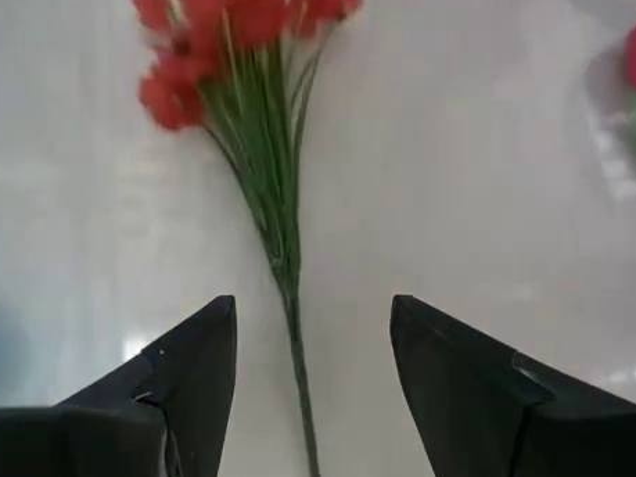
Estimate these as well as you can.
### I'm wondering how far the spot at 14,259 is from the spot at 362,411. Report lengths in cm.
19.5 cm

### Distance of the red blossom spray at 241,70 from the lens, in cm?
23.0 cm

### What's the camera depth reading for the spot at 97,125, in cm?
24.0 cm

### What's the camera's distance to the spot at 36,114, in cm?
23.5 cm

### So how far is the spot at 36,114 from the red blossom spray at 241,70, in cm?
11.9 cm

### I'm checking: the spot at 629,85 further than 20 cm from the camera? (Y/N)
Y

